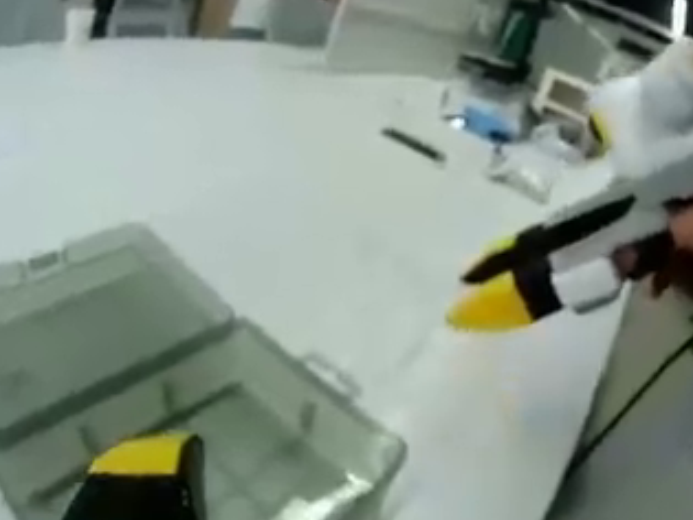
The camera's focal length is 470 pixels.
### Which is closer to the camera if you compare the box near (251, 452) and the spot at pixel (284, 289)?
the box near (251, 452)

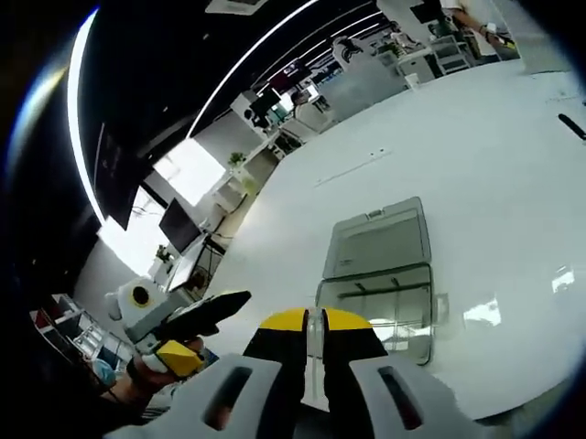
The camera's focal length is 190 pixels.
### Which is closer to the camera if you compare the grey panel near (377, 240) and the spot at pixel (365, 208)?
the grey panel near (377, 240)

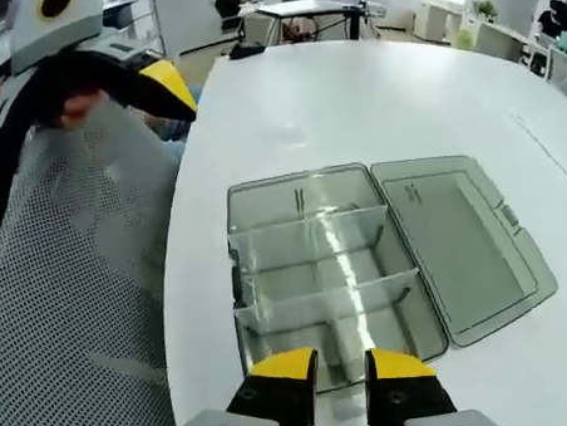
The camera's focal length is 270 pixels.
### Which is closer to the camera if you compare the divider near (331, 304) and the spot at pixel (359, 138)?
the divider near (331, 304)

